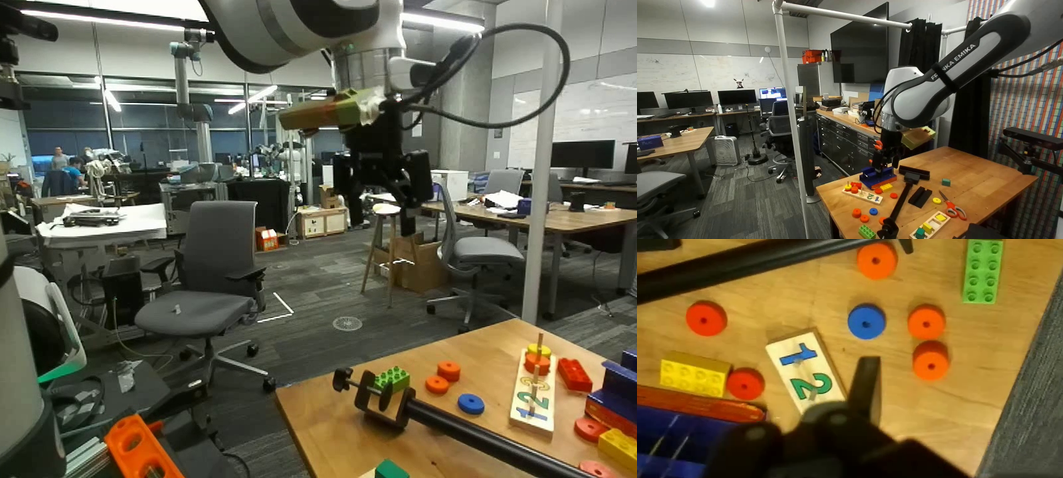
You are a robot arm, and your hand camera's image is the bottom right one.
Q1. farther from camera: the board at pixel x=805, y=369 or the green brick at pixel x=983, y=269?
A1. board

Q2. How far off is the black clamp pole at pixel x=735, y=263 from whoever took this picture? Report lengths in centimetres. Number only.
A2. 39.7

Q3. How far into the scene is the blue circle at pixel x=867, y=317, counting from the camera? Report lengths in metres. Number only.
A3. 0.455

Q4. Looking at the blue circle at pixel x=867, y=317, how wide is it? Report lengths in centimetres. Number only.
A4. 3.8

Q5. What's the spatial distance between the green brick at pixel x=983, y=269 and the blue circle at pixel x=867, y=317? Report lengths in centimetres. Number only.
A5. 12.3

